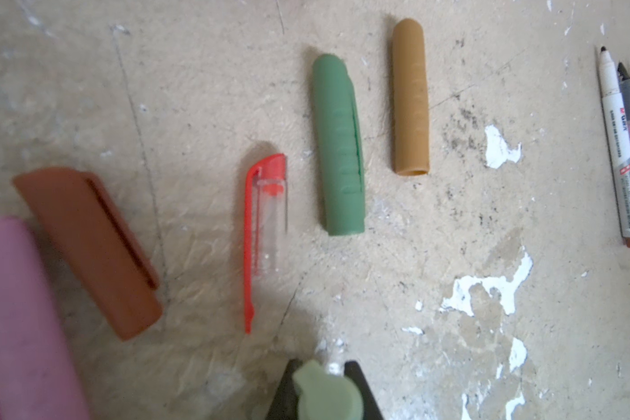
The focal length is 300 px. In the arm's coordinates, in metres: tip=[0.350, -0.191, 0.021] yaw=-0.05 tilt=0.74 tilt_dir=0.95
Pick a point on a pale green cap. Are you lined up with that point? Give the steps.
Pale green cap: at (329, 414)
Going straight down, the gripper lands at: (313, 372)
Error right in the picture ≈ -0.012 m (as if seen from straight overhead; perspective puts the point's pixel right of the landing spot)
Error up in the picture ≈ 0.004 m
Picture right, in the arm's axes = (cos(yaw), sin(yaw)) = (cos(-0.05), sin(-0.05)) = (0.999, -0.050)
Picture up, in the arm's axes = (-sin(yaw), cos(yaw)) = (0.050, 0.999)
Move = error right × picture right + error up × picture up = -0.012 × (0.999, -0.050) + 0.004 × (0.050, 0.999) = (-0.012, 0.005) m
Target = tip + move = (0.350, -0.191) + (-0.012, 0.005) = (0.338, -0.186) m
Distance to move = √((-0.012)² + 0.005²) = 0.013 m
Lined up (within 0.02 m)? 0.013 < 0.02, so yes
